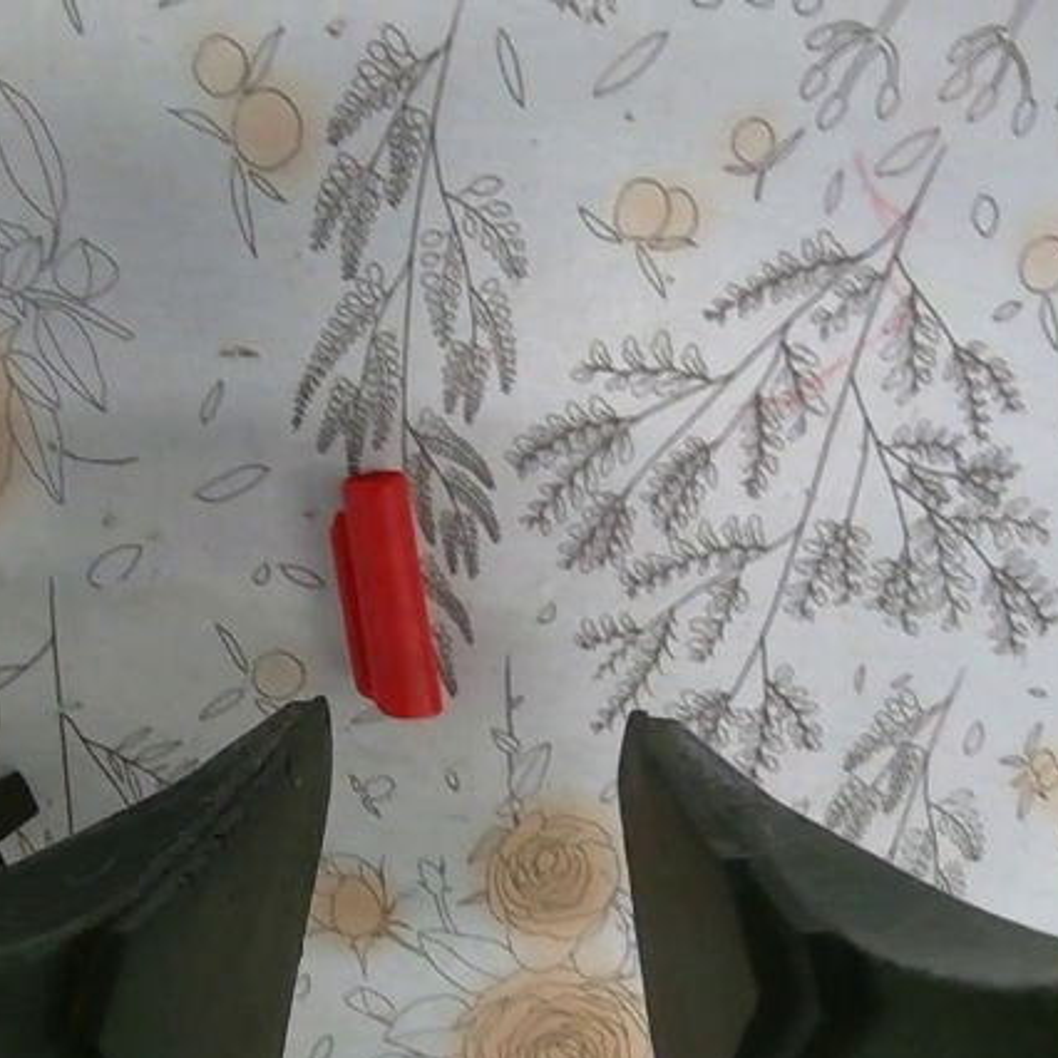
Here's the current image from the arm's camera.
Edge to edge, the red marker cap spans 1.5 centimeters.
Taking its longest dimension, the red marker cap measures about 4.2 centimeters.
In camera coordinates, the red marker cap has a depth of 17.6 centimeters.
